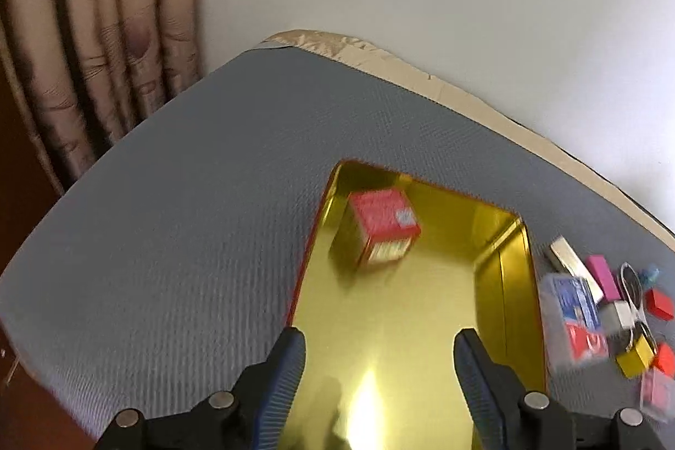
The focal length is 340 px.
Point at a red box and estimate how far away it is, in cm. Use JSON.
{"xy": [379, 229], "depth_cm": 24.8}
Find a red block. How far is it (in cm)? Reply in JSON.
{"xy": [659, 304], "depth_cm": 35.7}
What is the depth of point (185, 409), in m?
0.187
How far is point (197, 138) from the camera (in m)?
0.320
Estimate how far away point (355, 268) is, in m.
0.280
